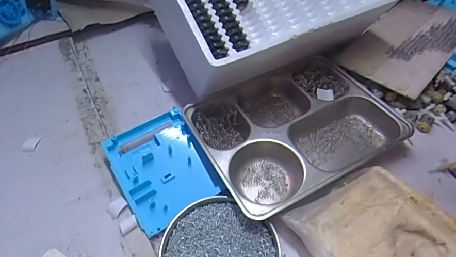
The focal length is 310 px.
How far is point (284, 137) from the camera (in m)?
0.46
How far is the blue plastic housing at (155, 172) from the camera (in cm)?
43.7
